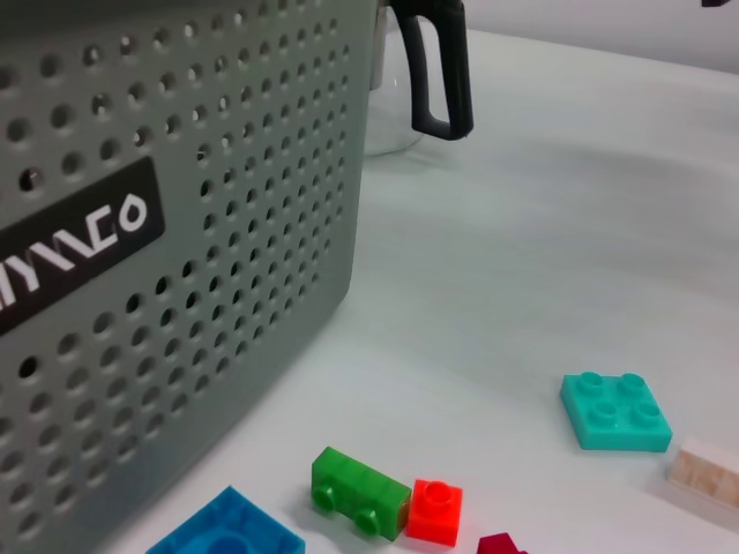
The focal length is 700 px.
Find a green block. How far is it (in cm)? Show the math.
Position in the image: (348, 487)
Endpoints: (311, 471), (407, 520)
Apparent size = √((407 − 311)² + (520 − 471)²) = 108 px
Real size ≈ 3.3 cm
Distance = focal length × real size / apparent size = 700 × 3.3 / 108 = 21.4 cm
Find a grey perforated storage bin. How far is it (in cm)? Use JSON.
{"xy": [180, 139], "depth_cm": 17.7}
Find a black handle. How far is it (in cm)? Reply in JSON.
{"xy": [450, 43], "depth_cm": 42.3}
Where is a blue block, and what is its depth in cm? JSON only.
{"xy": [614, 412], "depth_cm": 25.8}
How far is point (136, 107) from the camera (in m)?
0.161
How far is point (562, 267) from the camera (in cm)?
36.8
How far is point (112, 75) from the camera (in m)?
0.152
